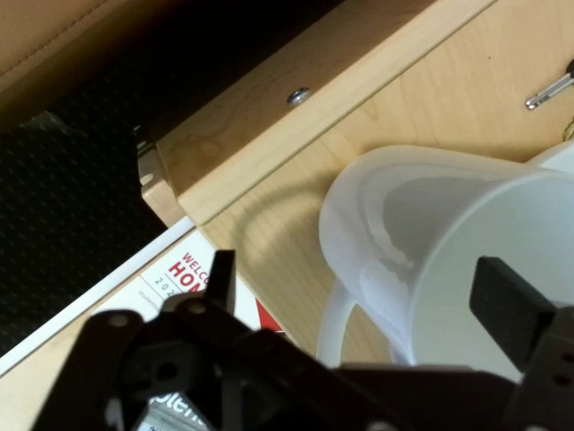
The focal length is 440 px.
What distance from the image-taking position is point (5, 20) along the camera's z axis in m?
0.197

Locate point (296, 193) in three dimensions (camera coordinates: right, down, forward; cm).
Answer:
(0.5, -1.1, 23.0)

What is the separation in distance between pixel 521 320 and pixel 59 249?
3.212 ft

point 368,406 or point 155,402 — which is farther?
point 155,402

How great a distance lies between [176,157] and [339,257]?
0.121m

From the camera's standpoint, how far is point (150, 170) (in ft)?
1.004

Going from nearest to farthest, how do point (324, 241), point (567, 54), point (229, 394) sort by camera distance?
1. point (229, 394)
2. point (324, 241)
3. point (567, 54)

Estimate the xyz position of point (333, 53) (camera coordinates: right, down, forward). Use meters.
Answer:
(0.026, -0.092, 0.250)

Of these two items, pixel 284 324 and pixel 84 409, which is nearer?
pixel 84 409

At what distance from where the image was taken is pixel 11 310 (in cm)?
93.7

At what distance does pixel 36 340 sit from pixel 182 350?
0.184 m

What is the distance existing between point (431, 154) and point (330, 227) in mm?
59

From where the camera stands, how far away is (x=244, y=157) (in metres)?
0.214

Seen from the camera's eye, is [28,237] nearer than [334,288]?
No

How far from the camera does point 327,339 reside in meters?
0.252

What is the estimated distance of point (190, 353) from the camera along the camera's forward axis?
11.1 centimetres

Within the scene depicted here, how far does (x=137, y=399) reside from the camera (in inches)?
4.25

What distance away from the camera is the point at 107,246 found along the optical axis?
968 millimetres

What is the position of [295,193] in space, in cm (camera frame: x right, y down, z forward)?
(0.4, -1.2, 23.0)

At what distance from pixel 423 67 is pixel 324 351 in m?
0.165

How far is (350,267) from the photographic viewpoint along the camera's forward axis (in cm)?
19.8

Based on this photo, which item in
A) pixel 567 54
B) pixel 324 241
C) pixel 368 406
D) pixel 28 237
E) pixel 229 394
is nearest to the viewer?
pixel 368 406

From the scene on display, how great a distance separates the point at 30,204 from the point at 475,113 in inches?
35.46
